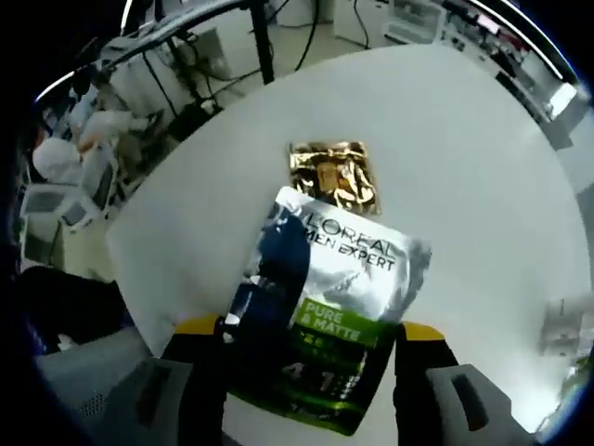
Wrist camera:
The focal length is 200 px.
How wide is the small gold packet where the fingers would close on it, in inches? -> 2.5
